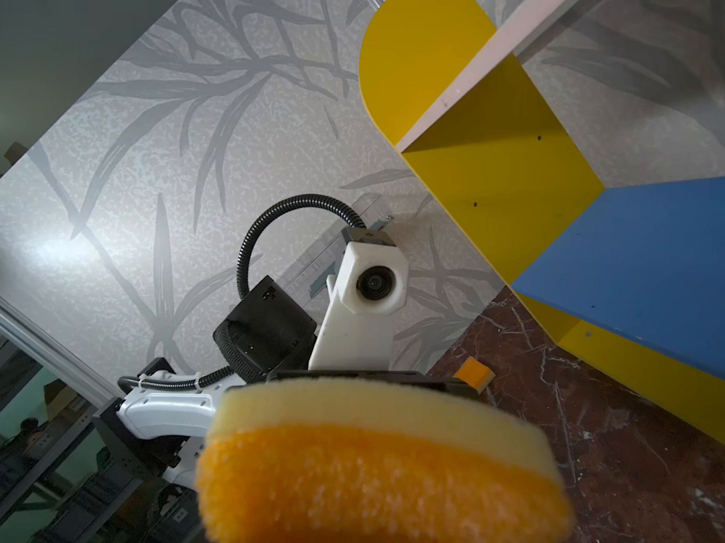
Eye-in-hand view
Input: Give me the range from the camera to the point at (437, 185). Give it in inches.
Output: I'd say 17.4in.
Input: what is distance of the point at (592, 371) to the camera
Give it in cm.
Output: Estimated at 43.6cm.
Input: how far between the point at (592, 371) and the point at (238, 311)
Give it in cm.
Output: approx 48.5cm
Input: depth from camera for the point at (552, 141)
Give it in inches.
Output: The point at (552, 141) sits about 17.5in away.
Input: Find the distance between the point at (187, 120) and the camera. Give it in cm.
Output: About 68.1cm from the camera.
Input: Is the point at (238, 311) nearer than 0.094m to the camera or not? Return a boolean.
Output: false
